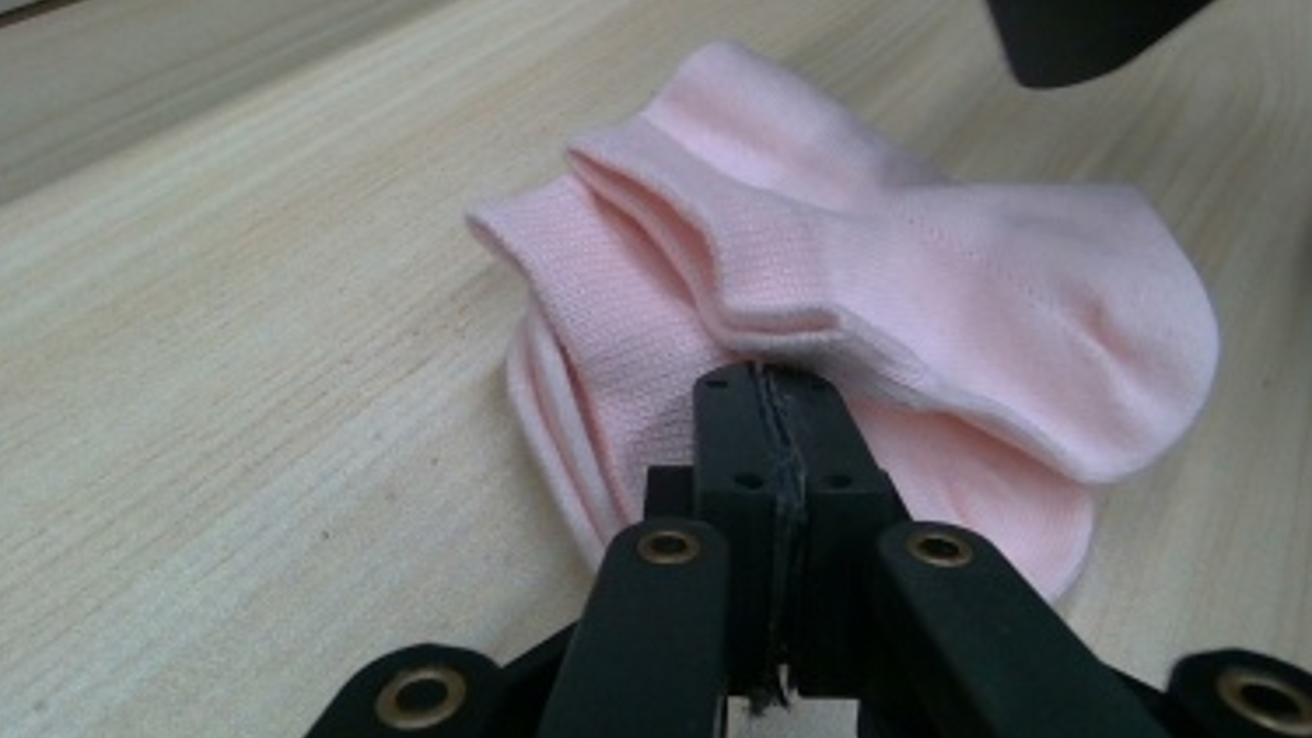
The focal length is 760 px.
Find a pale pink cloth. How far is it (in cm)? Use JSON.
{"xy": [746, 236], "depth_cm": 10.6}
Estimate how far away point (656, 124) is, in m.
0.128
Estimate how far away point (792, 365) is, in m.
0.103
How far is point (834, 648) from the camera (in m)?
0.073
